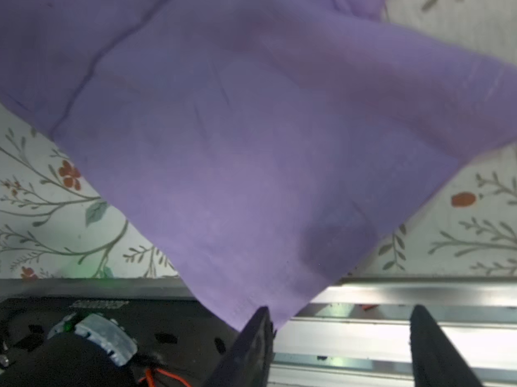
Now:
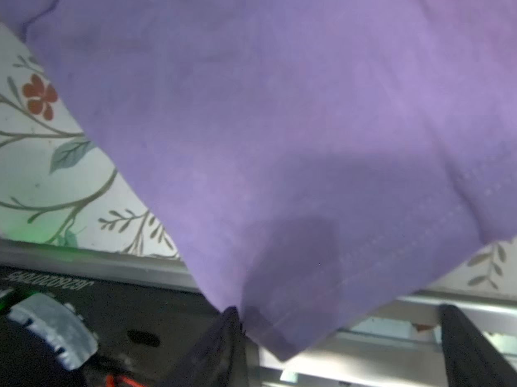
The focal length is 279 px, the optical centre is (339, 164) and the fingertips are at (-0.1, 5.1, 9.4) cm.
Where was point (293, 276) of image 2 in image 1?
[259, 279]
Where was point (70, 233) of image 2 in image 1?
[106, 268]
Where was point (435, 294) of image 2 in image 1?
[363, 280]
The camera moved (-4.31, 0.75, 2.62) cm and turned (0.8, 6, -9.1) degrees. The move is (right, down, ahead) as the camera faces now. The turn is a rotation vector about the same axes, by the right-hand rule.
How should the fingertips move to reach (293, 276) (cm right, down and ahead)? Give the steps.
Same point in image 1: (259, 279)
Lens distortion: small
With the camera's turn undone = (259, 279) rotated by (-0.8, -6, 9.1) degrees = (207, 271)
Shift in x = 207 − 293 = -86 px
Pixels from centre = 207 − 339 = -132 px
Depth = (focal length × move right − pixels from centre × move ahead) / shift = (279 × (-4.31) − (-132) × 2.62) / (-86) = (-1202.49 − (-345.84)) / (-86) = -856.65 / (-86) = 10.0 cm
Right of the camera ≈ -1.6 cm
Down from the camera ≈ 3.7 cm
From the fingertips = (right, down, depth) − fingertips = (-1.6, 3.7, 10.0) − (-0.1, 5.1, 9.4) = (-1.5, -1.4, 0.6) cm
Would closing now pinch that exact spot? maybe
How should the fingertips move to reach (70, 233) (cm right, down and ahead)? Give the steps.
Same point in image 1: (106, 268)
Lens distortion: small
With the camera's turn undone = (106, 268) rotated by (-0.8, -6, 9.1) degrees = (34, 239)
Shift in x = 34 − 70 = -36 px
Pixels from centre = 34 − 339 = -305 px
Depth = (focal length × move right − pixels from centre × move ahead) / shift = (279 × (-4.31) − (-305) × 2.62) / (-36) = (-1202.49 − (-799.1)) / (-36) = -403.39 / (-36) = 11.2 cm
Right of the camera ≈ -10.9 cm
Down from the camera ≈ 2.6 cm
From the fingertips = (right, down, depth) − fingertips = (-10.9, 2.6, 11.2) − (-0.1, 5.1, 9.4) = (-10.8, -2.5, 1.8) cm
Would closing now pinch that exact spot? no
